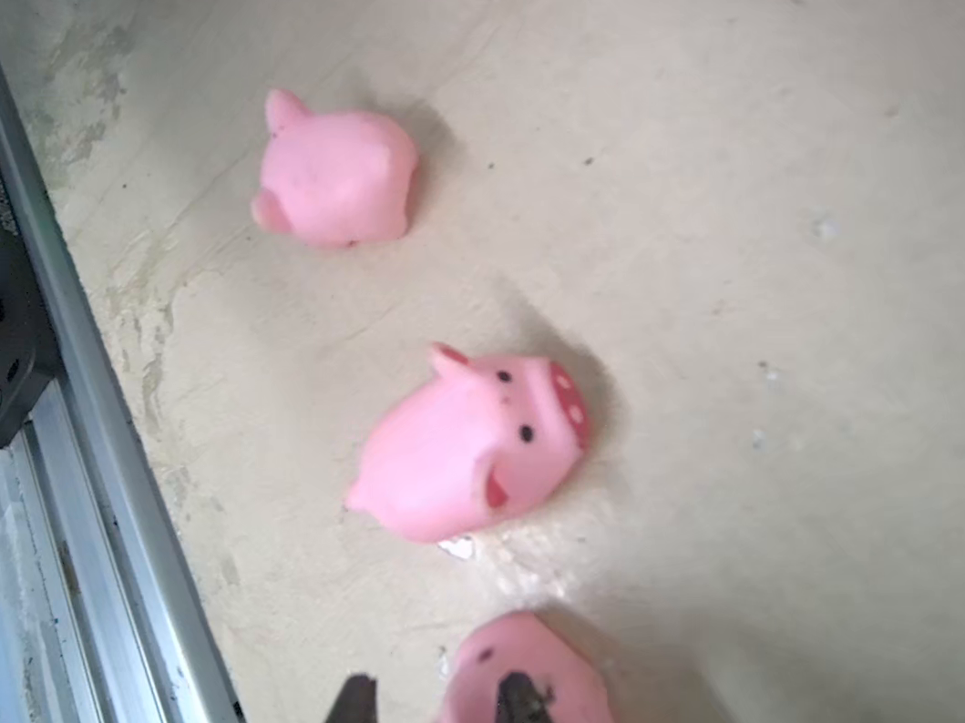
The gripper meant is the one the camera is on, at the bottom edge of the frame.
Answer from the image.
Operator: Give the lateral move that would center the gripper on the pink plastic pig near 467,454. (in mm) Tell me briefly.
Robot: Should be 7 millimeters right.
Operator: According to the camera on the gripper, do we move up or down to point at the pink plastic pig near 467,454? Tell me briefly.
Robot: Move the hand up.
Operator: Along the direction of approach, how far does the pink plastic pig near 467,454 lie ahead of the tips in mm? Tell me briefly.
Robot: Something like 32 millimeters.
